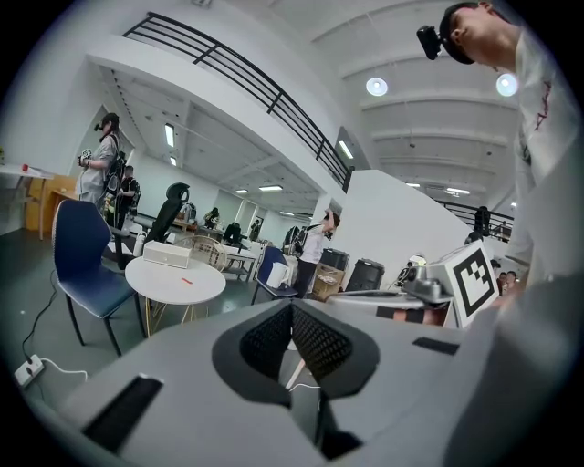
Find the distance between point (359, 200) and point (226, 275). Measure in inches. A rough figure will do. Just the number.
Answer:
150
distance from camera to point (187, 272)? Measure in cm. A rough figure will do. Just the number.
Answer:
61
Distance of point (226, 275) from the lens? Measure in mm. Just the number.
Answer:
2260
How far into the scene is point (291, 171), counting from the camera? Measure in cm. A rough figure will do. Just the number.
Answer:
338
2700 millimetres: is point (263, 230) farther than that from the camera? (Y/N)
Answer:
Y
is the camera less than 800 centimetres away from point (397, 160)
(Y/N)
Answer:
Y
